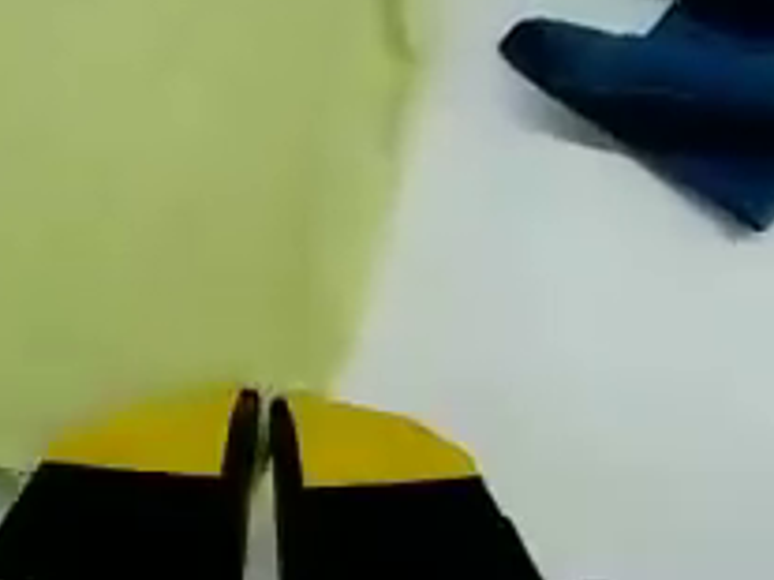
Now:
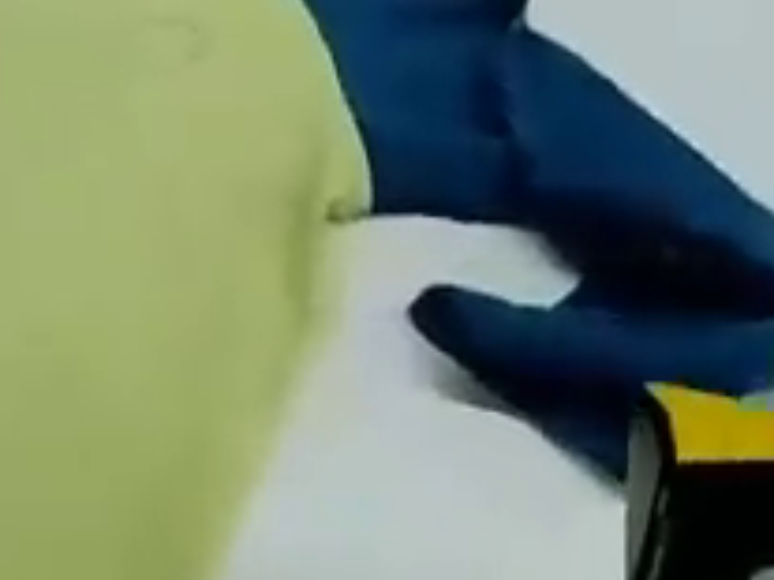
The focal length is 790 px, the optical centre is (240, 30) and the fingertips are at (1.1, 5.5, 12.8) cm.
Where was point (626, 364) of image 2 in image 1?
[734, 96]
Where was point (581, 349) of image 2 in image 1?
[684, 81]
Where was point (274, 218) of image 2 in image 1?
out of view
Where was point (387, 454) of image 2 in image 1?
[503, 206]
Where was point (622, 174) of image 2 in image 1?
out of view
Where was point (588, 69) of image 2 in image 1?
out of view
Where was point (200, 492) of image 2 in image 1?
[317, 265]
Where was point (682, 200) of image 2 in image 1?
out of view
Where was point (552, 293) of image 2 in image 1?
[647, 18]
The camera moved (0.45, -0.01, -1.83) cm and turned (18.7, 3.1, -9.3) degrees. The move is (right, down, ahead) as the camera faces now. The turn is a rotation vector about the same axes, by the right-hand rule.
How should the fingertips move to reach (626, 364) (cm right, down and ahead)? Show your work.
In image 1: (734, 96)
Lens distortion: too large to triangulate
Depth by eye ≈ 16.8 cm
Right of the camera ≈ 9.6 cm
Down from the camera ≈ 8.4 cm
Offset = (right, down, depth) − fingertips = (9.6, 8.4, 16.8) − (1.1, 5.5, 12.8) = (8.5, 2.9, 4.0) cm
Is that point where the fingertips would close? no
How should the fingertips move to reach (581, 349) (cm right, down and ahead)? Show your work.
In image 1: (684, 81)
Lens distortion: too large to triangulate
Depth by eye ≈ 17.3 cm
Right of the camera ≈ 8.5 cm
Down from the camera ≈ 8.0 cm
Offset = (right, down, depth) − fingertips = (8.5, 8.0, 17.3) − (1.1, 5.5, 12.8) = (7.4, 2.5, 4.5) cm
Is that point where the fingertips would close? no
